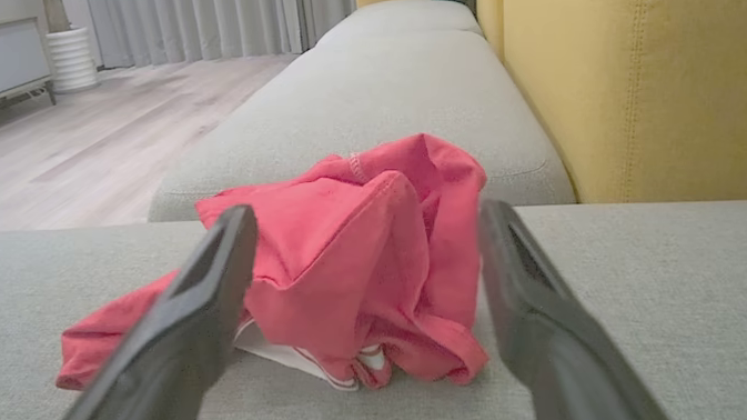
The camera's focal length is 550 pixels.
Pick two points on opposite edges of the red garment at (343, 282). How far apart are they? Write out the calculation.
Actual size ≈ 12.3 cm
Edge pixels: (339, 156), (348, 386)
Size in the image = √((348 - 339)² + (386 - 156)²) = 230 px
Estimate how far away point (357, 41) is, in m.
1.512
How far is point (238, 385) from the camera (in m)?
0.294
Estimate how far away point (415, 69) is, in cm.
107.8
